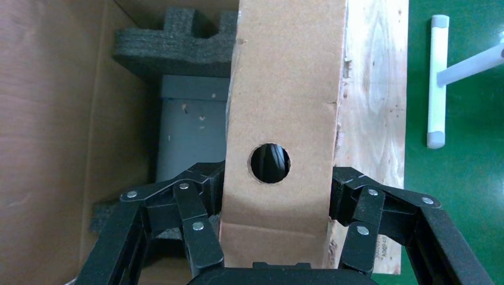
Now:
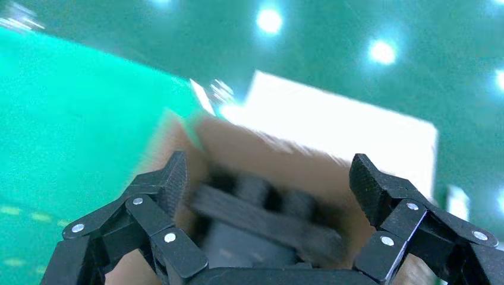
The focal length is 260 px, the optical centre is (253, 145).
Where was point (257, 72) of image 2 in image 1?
out of view
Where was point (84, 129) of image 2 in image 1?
out of view
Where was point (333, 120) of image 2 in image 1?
out of view
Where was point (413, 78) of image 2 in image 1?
out of view
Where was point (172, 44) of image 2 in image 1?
out of view
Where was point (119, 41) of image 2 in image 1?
out of view
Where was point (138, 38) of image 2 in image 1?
out of view
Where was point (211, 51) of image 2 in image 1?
out of view
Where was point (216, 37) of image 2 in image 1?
out of view
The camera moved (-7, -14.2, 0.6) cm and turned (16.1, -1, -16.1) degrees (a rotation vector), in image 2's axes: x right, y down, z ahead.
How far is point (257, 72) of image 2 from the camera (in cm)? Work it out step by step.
In image 1: out of view, so can't triangulate
Estimated depth: about 54.7 cm
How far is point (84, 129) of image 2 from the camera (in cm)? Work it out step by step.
In image 1: out of view, so can't triangulate
Estimated depth: about 49.6 cm
